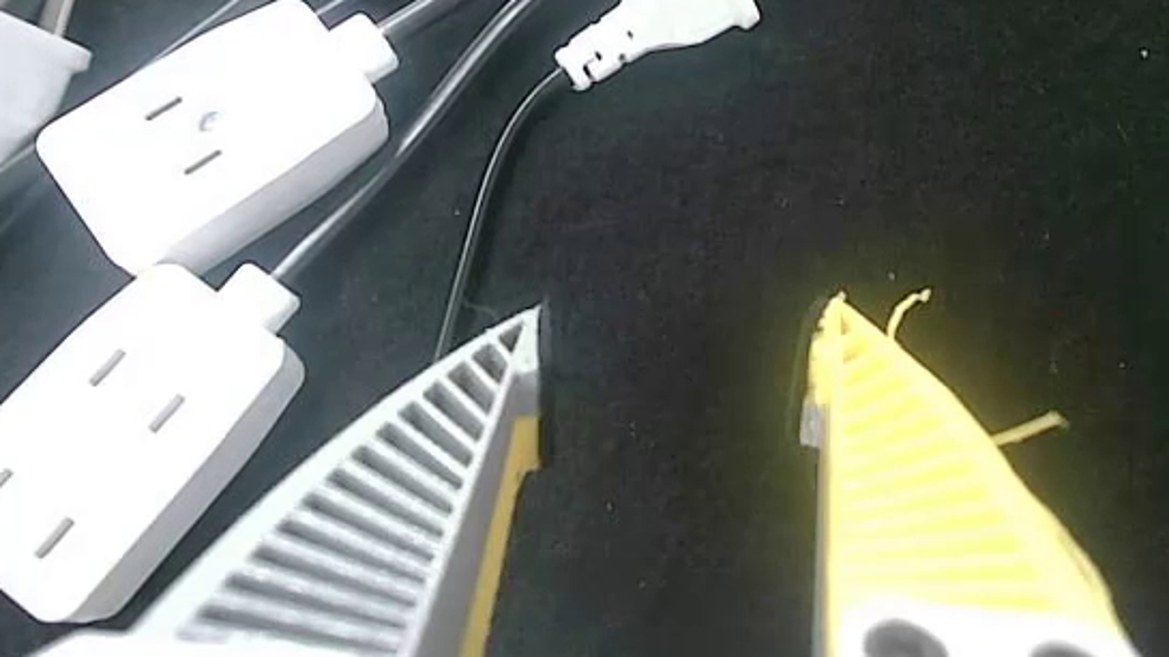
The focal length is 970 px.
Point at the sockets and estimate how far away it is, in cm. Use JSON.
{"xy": [211, 127], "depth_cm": 16.4}
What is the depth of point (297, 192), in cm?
17.1
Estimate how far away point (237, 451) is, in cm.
15.7
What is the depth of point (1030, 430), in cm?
18.0
